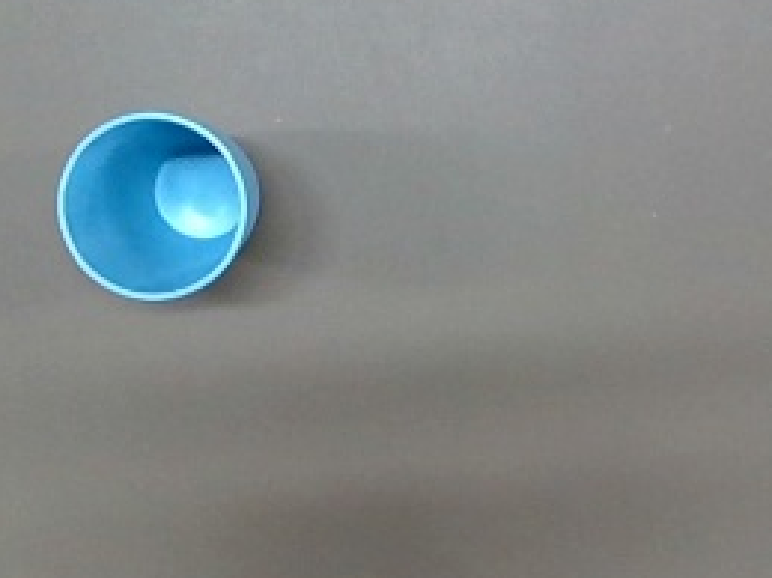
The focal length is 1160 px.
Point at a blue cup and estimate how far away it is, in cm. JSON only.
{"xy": [156, 198], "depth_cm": 58.5}
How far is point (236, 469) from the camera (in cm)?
60.9
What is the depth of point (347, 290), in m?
0.595
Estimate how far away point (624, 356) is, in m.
0.604
